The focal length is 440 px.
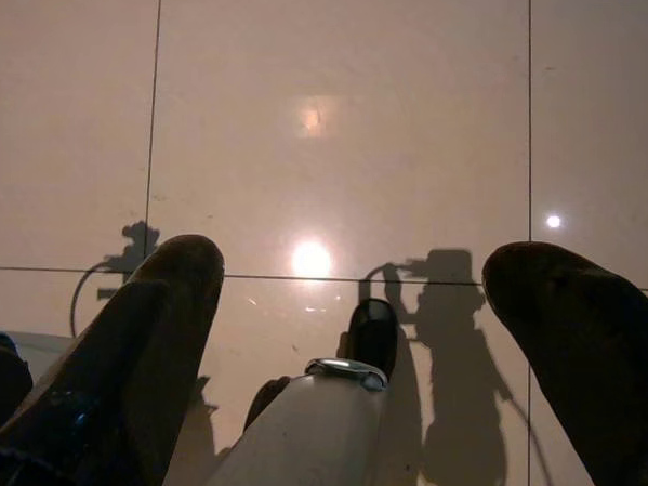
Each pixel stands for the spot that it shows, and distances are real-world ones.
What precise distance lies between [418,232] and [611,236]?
258 mm

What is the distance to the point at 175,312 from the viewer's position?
0.07 metres

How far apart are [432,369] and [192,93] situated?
55.1 cm

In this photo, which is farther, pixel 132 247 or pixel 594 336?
pixel 132 247

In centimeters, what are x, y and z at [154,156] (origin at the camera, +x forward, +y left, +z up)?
(67.3, 26.6, 13.5)

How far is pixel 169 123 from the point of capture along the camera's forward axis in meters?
0.67

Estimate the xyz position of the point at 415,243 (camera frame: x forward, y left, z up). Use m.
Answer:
(0.629, -0.132, 0.000)

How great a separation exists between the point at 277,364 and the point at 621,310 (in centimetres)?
60.5

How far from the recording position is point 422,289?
624mm

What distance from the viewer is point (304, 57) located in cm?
64.7

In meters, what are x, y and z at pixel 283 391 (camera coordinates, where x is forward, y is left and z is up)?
(0.270, 0.025, -0.092)

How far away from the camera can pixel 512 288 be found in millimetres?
90

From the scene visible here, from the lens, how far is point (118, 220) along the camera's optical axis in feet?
2.20

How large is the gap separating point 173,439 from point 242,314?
0.58 meters

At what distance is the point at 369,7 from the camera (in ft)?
2.08

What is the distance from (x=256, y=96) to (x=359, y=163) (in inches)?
7.52

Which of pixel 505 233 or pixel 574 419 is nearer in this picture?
pixel 574 419

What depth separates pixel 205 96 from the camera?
0.67 meters

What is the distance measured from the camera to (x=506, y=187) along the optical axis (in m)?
0.62

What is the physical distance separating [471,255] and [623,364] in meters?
0.58

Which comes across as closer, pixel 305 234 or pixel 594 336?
pixel 594 336
